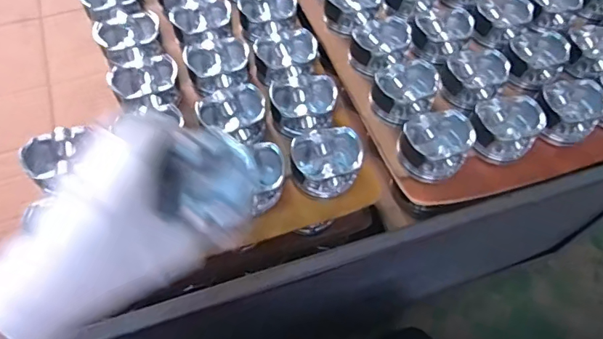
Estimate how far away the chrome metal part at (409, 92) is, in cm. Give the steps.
Edge pixels: (370, 90), (439, 90)
Physical size ≈ 9.0 cm
Apparent size = 439 - 370 = 69 px
Focal length ≈ 460 px
Depth = focal length * physical size / apparent size = 460 * 9.0 / 69 = 60.0 cm
